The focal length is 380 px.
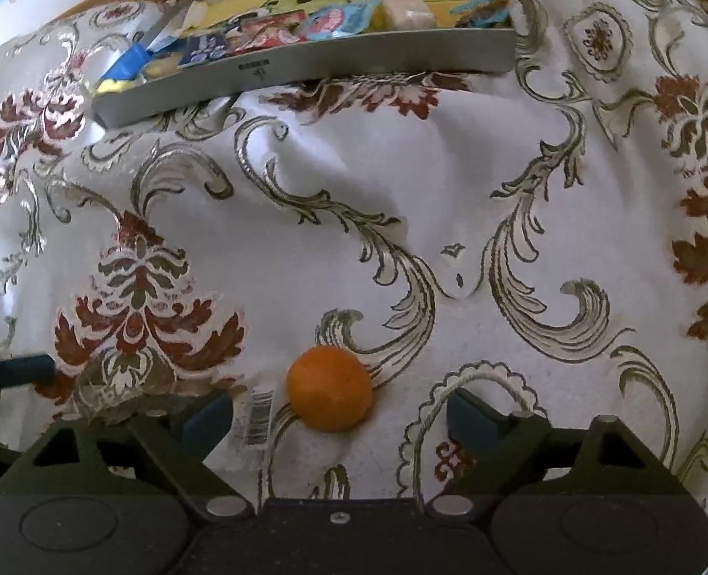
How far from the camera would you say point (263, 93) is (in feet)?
0.809

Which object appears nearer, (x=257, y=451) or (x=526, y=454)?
(x=526, y=454)

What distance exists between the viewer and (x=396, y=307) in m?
0.195

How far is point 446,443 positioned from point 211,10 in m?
0.519

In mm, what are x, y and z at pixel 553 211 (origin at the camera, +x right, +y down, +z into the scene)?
(111, -43, 191)

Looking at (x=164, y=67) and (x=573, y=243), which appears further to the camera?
(x=164, y=67)

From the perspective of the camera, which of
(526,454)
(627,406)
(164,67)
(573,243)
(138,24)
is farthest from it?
(138,24)

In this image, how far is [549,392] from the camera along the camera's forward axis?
0.479 ft

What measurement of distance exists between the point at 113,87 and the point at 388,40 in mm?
253

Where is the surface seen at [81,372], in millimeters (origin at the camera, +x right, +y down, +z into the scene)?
(-169, 52, 193)

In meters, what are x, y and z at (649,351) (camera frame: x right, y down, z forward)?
(0.137, 0.028, 0.138)

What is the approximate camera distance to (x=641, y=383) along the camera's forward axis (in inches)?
5.23

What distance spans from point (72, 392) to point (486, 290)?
248 mm

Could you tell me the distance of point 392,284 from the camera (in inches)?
8.11

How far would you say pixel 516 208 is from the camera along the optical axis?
196 mm

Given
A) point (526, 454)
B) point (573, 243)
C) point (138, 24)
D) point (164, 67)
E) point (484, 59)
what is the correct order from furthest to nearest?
point (138, 24) > point (164, 67) > point (484, 59) > point (573, 243) > point (526, 454)

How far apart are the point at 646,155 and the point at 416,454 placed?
215 millimetres

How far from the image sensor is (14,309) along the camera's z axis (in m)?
0.217

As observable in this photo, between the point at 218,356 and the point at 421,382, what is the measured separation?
4.28 inches

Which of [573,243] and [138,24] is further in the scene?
[138,24]

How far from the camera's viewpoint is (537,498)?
0.173 feet

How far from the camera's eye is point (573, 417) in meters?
0.137

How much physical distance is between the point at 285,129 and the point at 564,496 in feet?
0.647
